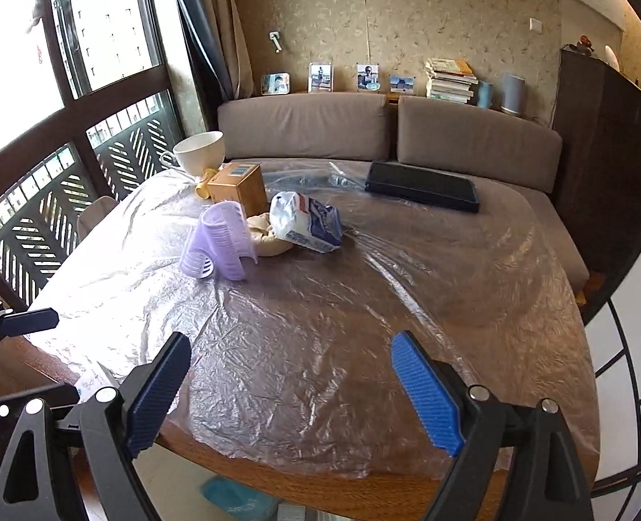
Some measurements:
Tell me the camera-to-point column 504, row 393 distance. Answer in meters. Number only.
0.167
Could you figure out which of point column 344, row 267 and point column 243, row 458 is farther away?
point column 344, row 267
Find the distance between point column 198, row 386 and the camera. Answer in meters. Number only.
0.190
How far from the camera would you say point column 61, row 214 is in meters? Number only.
0.848
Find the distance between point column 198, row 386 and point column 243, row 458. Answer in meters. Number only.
0.068
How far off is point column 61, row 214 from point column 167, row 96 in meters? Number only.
0.879
